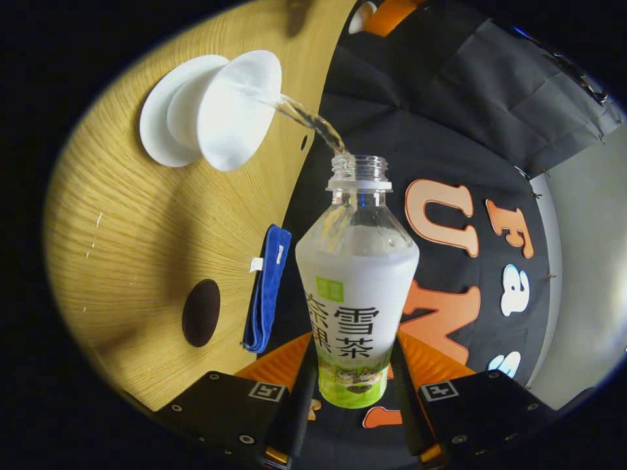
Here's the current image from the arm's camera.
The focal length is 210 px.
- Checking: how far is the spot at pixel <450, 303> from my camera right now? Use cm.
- 41.0 cm
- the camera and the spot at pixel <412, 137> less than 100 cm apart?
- yes
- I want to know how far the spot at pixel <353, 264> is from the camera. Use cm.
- 7.1 cm
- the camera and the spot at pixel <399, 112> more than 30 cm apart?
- yes
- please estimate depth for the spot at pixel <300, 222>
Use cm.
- 52.3 cm
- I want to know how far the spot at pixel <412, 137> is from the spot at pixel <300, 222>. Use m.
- 0.494 m
